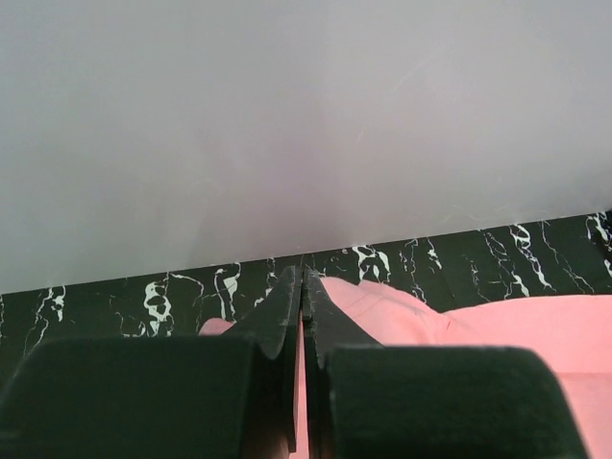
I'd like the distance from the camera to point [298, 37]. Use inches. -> ~7.9 inches
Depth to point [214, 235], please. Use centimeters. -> ~35.8 centimeters
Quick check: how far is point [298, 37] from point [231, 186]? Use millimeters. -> ~132 millimeters
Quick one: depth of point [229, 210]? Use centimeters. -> ~32.8 centimeters
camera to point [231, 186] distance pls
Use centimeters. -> ~29.9 centimeters
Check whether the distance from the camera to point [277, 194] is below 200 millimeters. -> No
